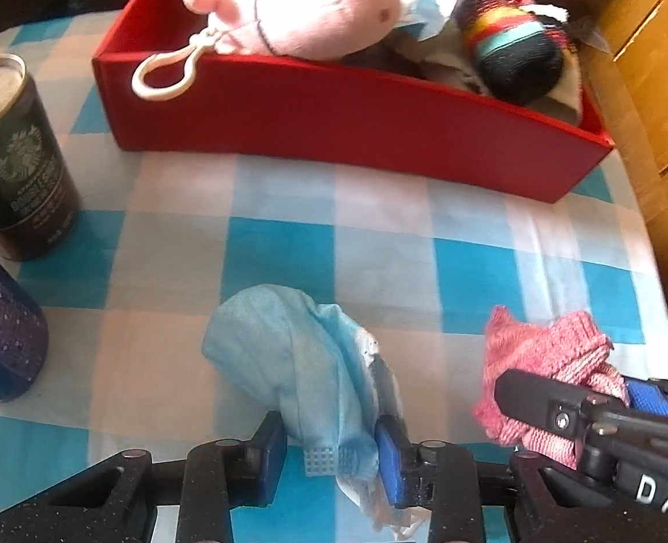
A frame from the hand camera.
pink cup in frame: no
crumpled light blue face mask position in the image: <289, 358>
